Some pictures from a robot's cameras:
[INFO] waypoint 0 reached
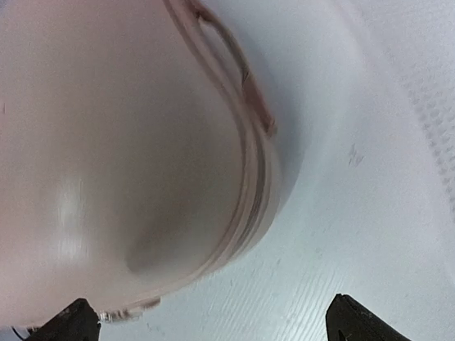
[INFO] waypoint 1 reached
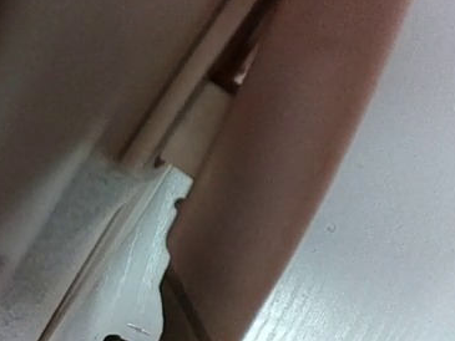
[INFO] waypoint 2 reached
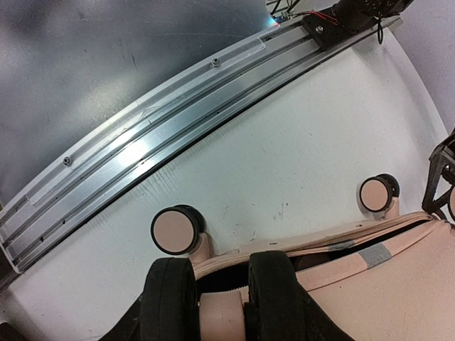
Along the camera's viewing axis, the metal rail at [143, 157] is 30 cm out.
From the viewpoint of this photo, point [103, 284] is 28 cm away.
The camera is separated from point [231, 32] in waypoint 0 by 35 cm.
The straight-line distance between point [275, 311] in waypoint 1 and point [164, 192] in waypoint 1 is 5 cm.
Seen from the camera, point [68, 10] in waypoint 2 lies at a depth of 29 cm.
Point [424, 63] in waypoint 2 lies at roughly 40 cm from the camera.
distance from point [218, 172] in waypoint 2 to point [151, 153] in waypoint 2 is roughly 9 cm
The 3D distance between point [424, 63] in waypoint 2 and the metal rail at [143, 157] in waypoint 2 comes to 63 cm.
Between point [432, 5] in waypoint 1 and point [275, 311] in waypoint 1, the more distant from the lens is point [275, 311] in waypoint 1.
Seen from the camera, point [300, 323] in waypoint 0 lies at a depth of 25 cm.
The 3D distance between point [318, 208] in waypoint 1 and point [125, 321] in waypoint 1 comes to 8 cm.
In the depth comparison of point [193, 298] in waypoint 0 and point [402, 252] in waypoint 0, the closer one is point [402, 252] in waypoint 0.
